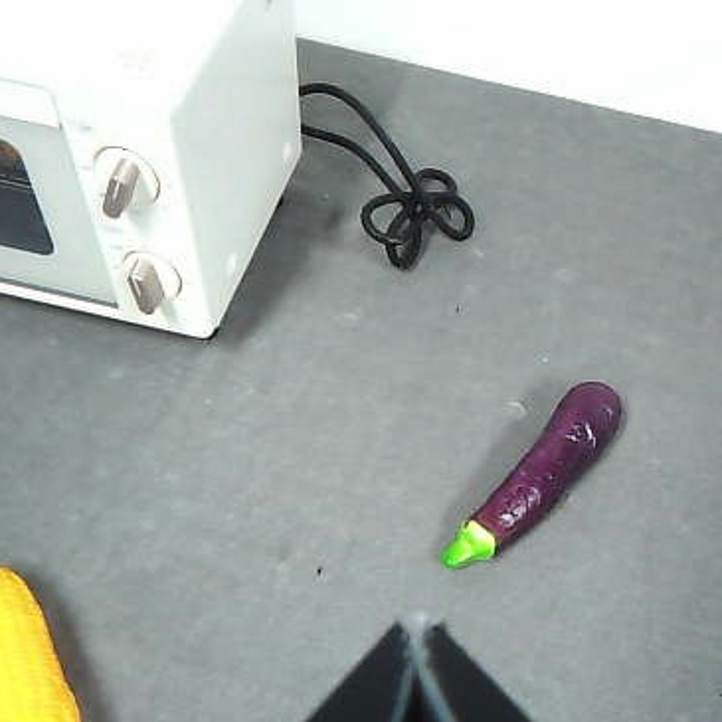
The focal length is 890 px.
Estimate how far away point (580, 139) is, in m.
0.791
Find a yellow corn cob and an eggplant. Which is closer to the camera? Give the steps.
Yellow corn cob: pixel (26, 707), depth ≈ 44.2 cm
Eggplant: pixel (586, 420), depth ≈ 56.6 cm
Comparison: 44.2 < 56.6
Answer: yellow corn cob
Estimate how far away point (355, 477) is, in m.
0.578
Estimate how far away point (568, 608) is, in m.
0.538
